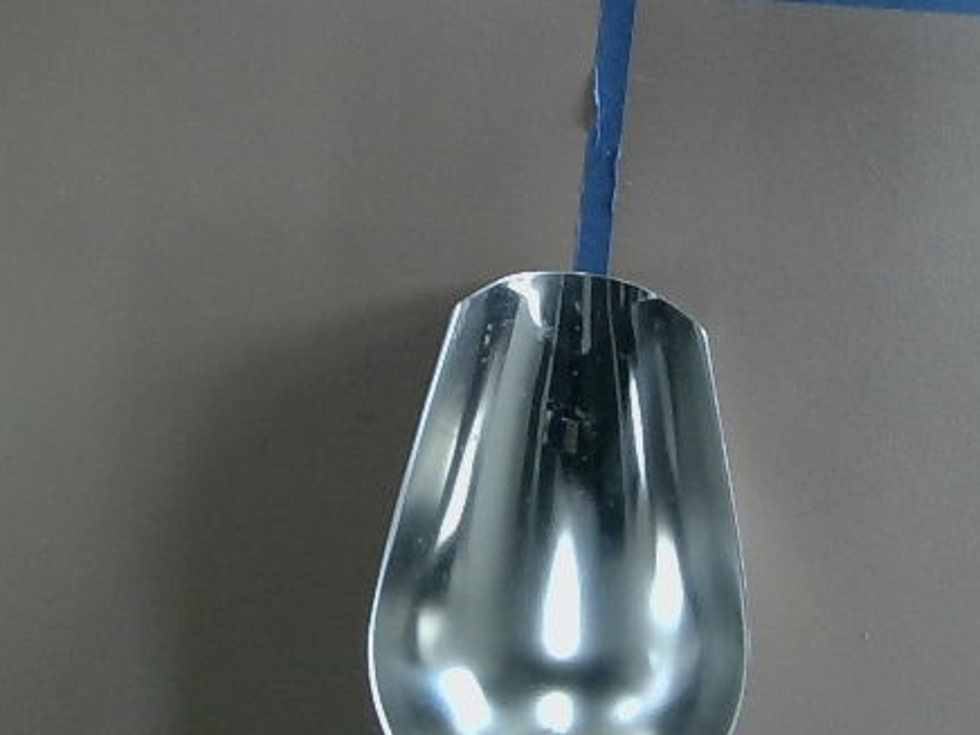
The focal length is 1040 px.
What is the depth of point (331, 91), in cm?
31.1
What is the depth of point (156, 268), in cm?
31.5
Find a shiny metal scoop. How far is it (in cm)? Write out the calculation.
Pixel: (563, 648)
Edge pixels: (387, 549), (738, 549)
Apparent size = 738 − 387 = 351 px
Real size ≈ 9.4 cm
Depth = focal length × real size ÷ apparent size = 1040 × 9.4 ÷ 351 = 27.9 cm
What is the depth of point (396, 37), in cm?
30.9
